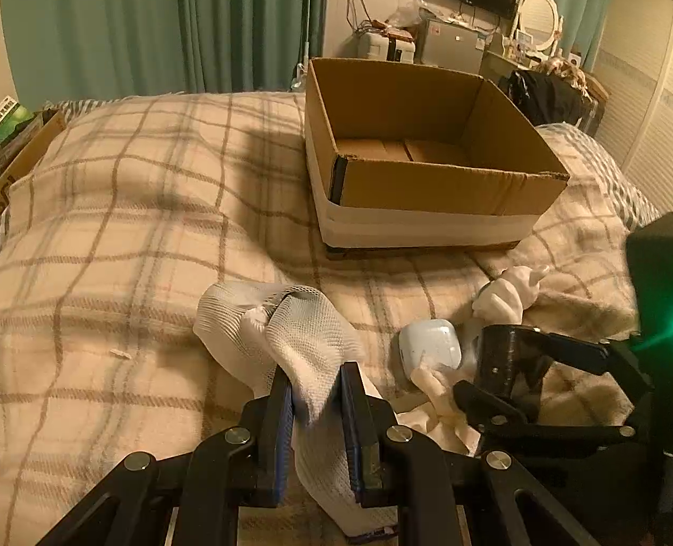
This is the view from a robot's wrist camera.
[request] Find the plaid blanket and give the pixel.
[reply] 113,244
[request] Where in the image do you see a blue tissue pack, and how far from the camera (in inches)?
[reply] No blue tissue pack visible.
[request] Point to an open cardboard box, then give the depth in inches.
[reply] 433,191, 8.8 inches
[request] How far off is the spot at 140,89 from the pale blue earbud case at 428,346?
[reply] 66.1 inches.
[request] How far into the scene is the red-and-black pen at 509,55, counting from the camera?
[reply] Not in frame.
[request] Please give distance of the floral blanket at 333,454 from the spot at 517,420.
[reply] Not in the image.
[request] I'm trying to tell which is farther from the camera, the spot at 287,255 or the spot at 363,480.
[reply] The spot at 287,255.
